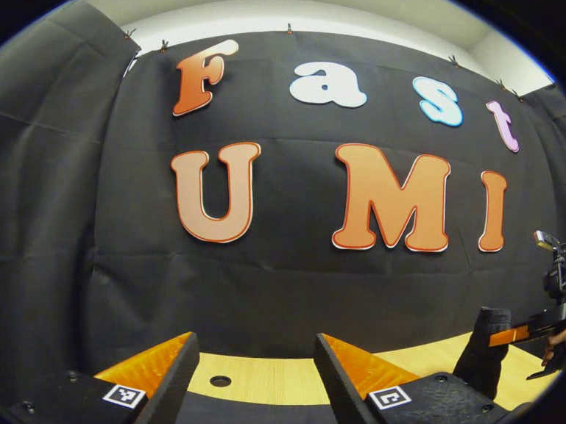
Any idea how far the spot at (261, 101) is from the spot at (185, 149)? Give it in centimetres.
32.9 cm

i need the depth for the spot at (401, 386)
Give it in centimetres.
6.1 cm

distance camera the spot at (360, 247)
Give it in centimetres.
65.6 cm

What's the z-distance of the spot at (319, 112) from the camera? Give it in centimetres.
70.9 cm

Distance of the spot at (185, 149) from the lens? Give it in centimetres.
75.5 cm

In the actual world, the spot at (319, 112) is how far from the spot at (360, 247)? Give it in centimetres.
49.8 cm

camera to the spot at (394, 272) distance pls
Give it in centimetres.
64.4 cm

